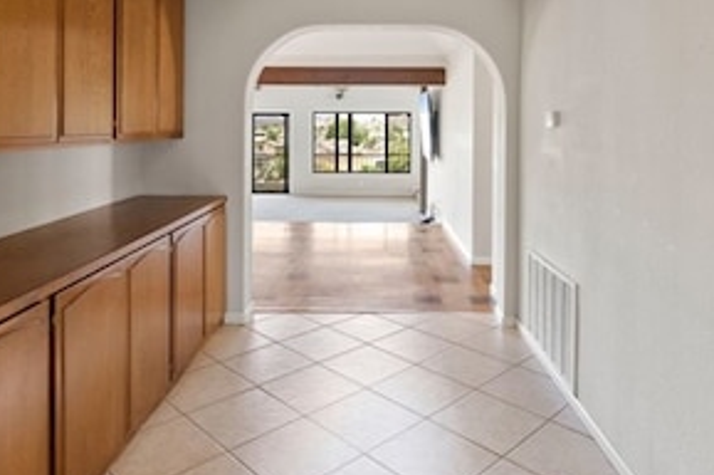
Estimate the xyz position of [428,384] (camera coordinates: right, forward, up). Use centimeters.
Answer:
(38, 315, -72)

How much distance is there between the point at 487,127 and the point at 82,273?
4.37m

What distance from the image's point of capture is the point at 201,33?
11.8 ft

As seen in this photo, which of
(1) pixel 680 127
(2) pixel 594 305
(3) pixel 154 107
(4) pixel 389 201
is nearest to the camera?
(1) pixel 680 127

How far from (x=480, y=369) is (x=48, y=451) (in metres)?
2.17

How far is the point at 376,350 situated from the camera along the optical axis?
359 cm

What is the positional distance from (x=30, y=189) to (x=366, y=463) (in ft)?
6.44

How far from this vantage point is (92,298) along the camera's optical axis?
2.11 metres

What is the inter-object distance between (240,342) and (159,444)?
1.11 metres

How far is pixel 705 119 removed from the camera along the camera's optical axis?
1.59 m

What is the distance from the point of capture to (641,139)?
1982 millimetres

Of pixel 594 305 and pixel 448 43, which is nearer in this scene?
pixel 594 305

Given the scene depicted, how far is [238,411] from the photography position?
2.88m

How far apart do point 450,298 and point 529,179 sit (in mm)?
1420

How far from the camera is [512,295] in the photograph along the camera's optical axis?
12.8 feet

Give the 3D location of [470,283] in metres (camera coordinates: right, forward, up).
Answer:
(1.00, 5.03, -0.32)

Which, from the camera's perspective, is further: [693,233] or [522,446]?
[522,446]

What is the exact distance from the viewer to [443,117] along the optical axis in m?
7.77

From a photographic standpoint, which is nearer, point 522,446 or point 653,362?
point 653,362

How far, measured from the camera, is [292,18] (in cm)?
351

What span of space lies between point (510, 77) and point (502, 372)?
72.4 inches

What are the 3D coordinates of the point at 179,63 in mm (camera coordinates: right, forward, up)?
(-1198, 3560, 1205)

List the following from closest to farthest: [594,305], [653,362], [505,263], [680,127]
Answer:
1. [680,127]
2. [653,362]
3. [594,305]
4. [505,263]
